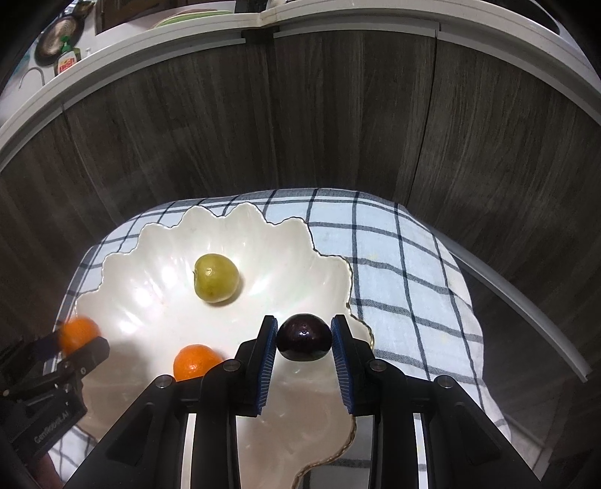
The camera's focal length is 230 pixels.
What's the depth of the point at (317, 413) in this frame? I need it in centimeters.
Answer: 13.3 cm
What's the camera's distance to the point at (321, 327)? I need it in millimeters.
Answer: 110 mm
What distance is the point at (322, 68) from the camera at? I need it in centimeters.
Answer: 31.5 cm
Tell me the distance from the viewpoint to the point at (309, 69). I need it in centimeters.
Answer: 33.5 cm
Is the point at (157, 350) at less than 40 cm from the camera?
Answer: yes
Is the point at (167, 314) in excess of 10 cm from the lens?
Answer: yes
